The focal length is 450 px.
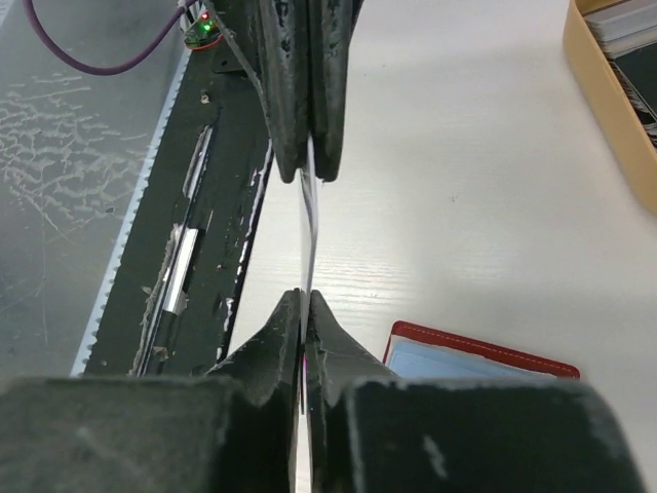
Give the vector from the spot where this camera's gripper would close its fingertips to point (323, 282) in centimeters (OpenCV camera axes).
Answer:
(0.5, 0.8, 16.0)

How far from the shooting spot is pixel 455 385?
0.034 meters

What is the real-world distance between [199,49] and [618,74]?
1.179 feet

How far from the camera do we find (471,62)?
0.345m

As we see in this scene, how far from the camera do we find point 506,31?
34.7cm

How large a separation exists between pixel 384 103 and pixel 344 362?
0.303 meters

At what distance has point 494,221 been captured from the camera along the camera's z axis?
292 mm

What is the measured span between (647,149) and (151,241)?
0.343 meters

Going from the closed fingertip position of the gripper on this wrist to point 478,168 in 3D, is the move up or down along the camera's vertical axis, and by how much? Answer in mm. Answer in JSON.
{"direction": "up", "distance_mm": 71}

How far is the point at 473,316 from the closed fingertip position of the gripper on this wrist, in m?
0.159

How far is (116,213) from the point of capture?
0.388m

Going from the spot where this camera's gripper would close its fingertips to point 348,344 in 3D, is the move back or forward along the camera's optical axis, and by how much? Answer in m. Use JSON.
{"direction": "back", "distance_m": 0.053}

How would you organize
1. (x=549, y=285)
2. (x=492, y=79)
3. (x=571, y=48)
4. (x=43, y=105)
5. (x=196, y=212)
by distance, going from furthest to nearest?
(x=43, y=105), (x=196, y=212), (x=492, y=79), (x=571, y=48), (x=549, y=285)

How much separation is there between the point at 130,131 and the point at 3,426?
44.7cm

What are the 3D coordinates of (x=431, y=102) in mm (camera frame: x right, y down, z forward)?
(78, -110, 342)

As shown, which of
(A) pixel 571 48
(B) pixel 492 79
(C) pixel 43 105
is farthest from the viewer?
(C) pixel 43 105

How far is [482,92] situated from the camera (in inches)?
13.08

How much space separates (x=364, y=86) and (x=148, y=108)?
218 millimetres

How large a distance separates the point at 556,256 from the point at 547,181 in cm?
5.2

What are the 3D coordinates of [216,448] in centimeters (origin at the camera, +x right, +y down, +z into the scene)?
(-0.8, 1.4, 3.1)

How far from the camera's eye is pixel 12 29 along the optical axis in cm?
57.2

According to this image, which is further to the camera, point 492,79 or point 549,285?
point 492,79

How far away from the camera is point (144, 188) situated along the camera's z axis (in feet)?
1.278

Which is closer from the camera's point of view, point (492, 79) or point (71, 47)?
point (492, 79)

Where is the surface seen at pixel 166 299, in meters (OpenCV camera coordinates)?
(-0.126, 0.041, 0.339)

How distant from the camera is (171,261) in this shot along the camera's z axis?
0.350 m
